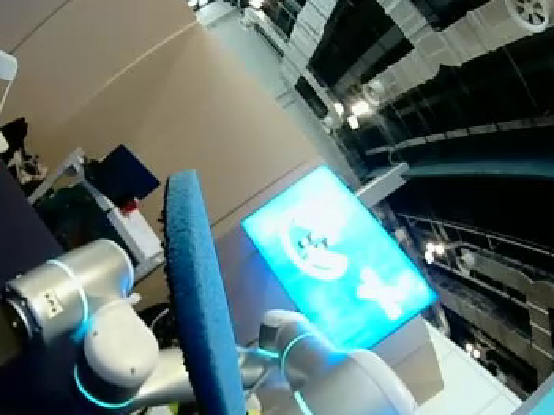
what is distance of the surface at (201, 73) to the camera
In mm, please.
The depth is 2321 millimetres.
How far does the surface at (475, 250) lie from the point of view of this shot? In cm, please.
525.6 centimetres or so.
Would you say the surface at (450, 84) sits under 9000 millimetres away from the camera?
yep
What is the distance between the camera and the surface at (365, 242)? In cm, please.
Roughly 173.1 centimetres from the viewpoint.
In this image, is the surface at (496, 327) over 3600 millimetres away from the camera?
yep
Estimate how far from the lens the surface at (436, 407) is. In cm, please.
Maybe 224.3 centimetres.
